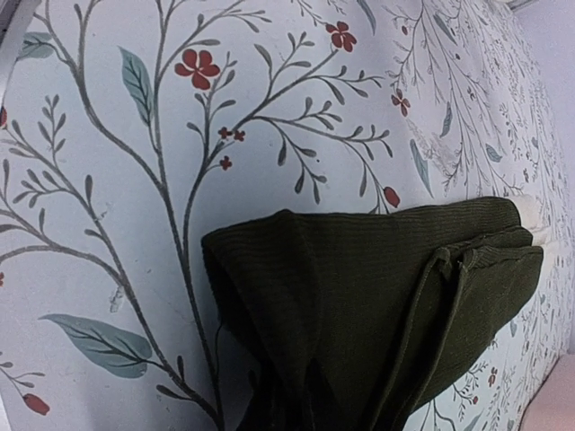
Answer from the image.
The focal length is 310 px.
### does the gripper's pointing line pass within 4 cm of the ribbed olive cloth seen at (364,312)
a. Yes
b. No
a

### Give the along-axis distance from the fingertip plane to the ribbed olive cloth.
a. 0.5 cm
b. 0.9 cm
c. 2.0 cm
c

